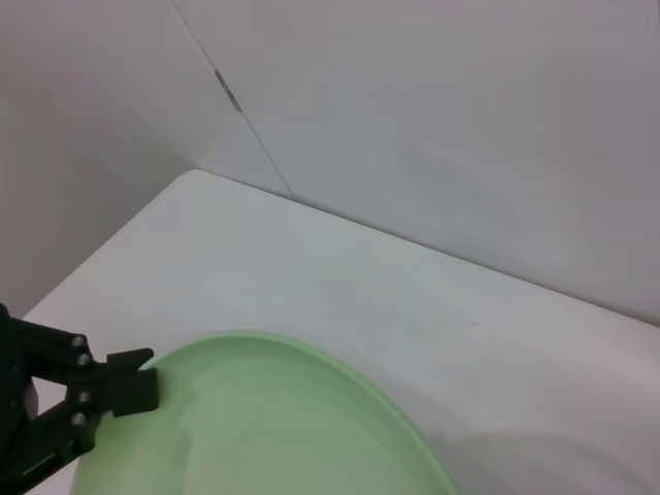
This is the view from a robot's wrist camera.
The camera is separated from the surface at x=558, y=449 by 385 millimeters.
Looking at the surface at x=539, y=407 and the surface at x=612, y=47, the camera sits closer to the surface at x=612, y=47.
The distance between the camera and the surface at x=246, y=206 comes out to 700 millimeters.
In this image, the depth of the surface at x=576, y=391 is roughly 406 millimeters.
